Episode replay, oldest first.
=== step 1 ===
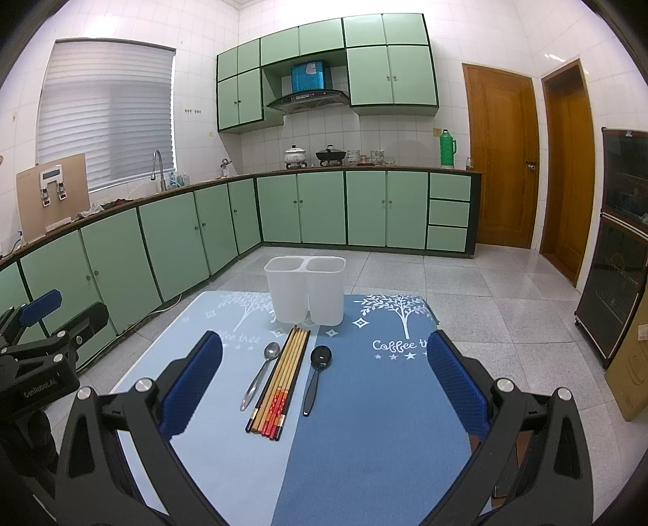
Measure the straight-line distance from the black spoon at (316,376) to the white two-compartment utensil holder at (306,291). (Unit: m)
0.17
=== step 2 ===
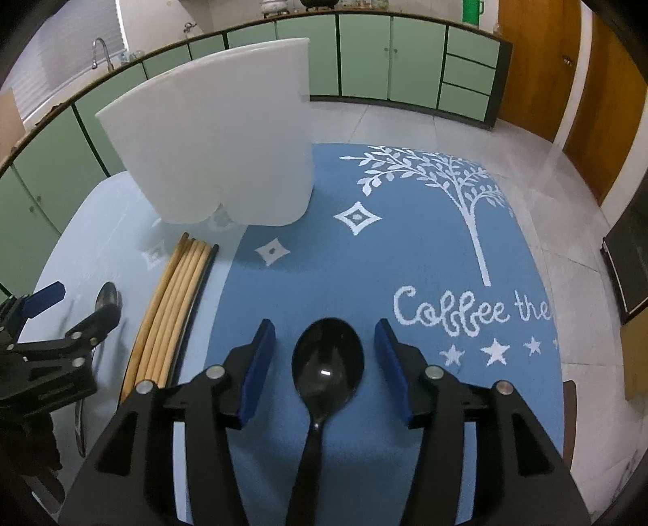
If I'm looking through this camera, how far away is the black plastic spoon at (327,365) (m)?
0.11
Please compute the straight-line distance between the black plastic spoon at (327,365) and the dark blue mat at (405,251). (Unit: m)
0.09
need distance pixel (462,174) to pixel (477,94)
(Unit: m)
1.75
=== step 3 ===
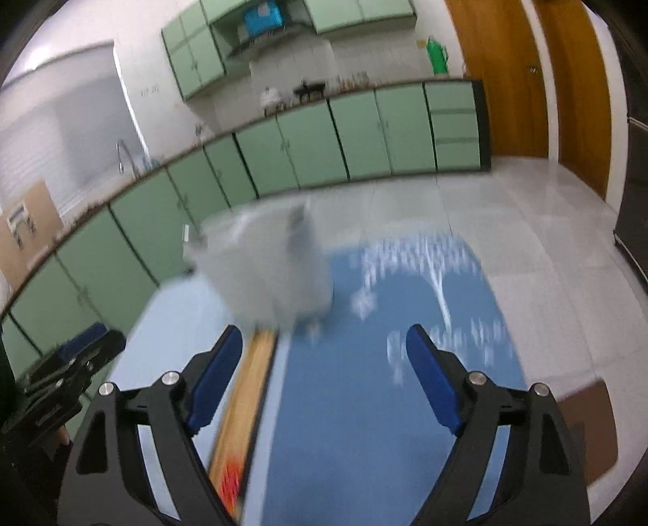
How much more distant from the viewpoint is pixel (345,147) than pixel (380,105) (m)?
0.30
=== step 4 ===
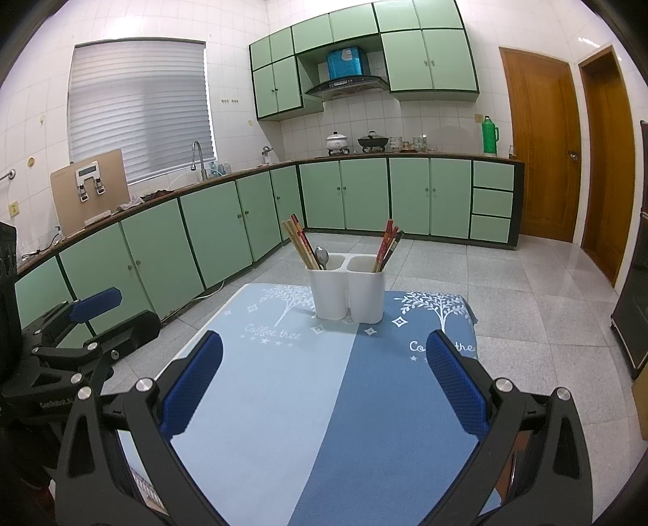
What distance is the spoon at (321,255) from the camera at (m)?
0.52
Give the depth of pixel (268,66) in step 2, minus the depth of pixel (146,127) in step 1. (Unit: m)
-1.44
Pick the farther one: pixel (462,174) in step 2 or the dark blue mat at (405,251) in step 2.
pixel (462,174) in step 2
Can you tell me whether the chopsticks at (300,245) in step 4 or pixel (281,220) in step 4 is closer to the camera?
chopsticks at (300,245) in step 4
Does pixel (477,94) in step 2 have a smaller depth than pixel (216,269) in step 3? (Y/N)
N
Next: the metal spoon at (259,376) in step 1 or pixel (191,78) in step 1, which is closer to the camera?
metal spoon at (259,376) in step 1
